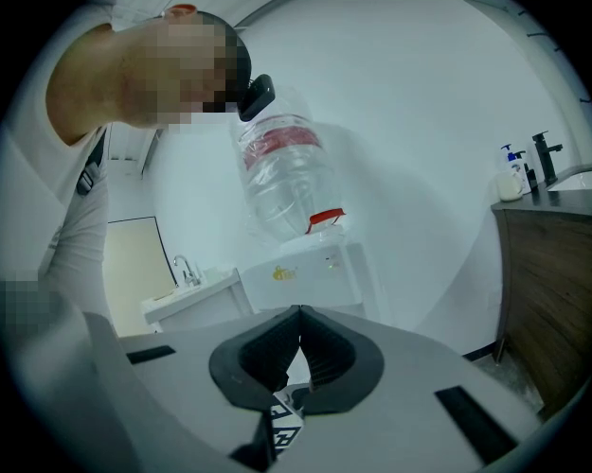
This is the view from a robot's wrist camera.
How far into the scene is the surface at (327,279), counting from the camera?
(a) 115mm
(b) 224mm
(b)
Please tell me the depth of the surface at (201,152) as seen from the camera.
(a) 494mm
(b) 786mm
(b)
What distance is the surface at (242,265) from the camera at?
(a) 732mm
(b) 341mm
(a)
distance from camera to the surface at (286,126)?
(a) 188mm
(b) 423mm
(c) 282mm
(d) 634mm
(c)
